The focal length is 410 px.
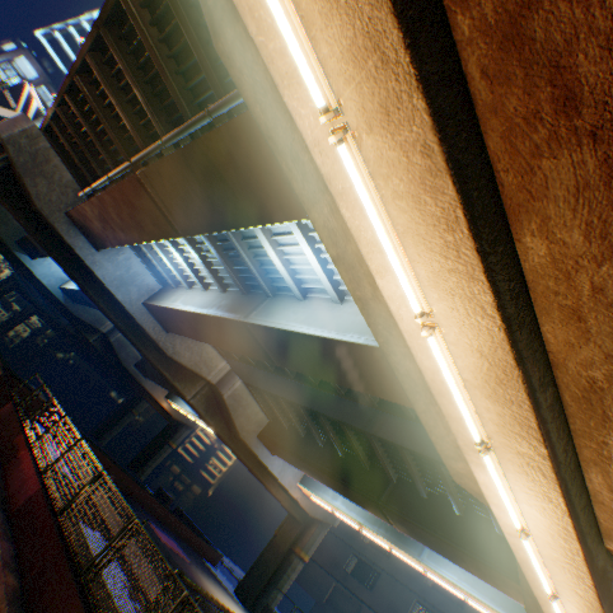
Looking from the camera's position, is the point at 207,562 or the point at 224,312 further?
the point at 207,562

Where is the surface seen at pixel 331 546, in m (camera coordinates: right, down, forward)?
(2.67, 24.01, 41.52)

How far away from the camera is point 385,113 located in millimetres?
3357

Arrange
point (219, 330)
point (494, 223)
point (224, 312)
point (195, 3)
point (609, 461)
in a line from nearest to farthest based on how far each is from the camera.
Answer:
1. point (494, 223)
2. point (609, 461)
3. point (195, 3)
4. point (224, 312)
5. point (219, 330)

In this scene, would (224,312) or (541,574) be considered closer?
(541,574)

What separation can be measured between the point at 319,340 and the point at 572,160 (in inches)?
322

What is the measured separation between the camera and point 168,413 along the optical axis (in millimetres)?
51719

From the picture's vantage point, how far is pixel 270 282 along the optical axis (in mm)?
14159

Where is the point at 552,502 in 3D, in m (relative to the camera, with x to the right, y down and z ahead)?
(3.62, 2.87, 5.78)

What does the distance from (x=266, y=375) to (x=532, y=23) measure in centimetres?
2374

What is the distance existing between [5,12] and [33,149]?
47134mm

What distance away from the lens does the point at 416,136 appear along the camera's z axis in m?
3.31

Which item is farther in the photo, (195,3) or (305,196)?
(195,3)

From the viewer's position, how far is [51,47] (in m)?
52.2

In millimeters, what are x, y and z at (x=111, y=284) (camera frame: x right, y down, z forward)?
(-9610, -1147, 21010)

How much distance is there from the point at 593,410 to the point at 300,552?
30944 mm

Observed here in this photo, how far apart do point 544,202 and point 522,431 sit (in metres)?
3.05

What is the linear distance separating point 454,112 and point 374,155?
0.78 m

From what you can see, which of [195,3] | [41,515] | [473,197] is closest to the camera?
[473,197]

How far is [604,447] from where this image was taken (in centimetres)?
519

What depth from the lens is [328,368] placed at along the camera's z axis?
11781 millimetres

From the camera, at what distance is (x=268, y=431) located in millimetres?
26558

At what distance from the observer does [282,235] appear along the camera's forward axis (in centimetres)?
1151
